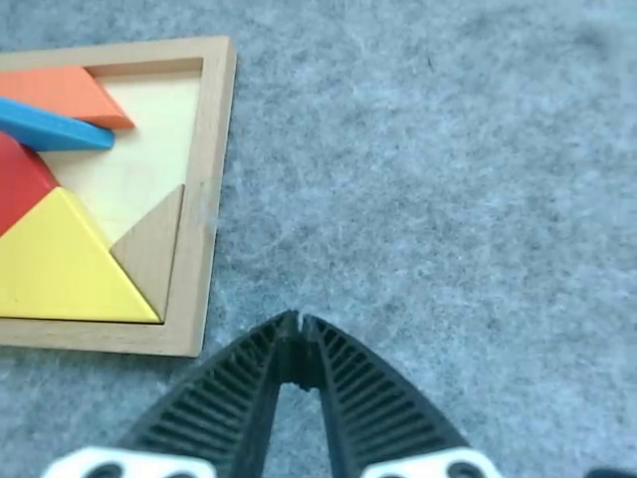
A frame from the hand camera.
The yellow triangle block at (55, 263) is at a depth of 157 mm.
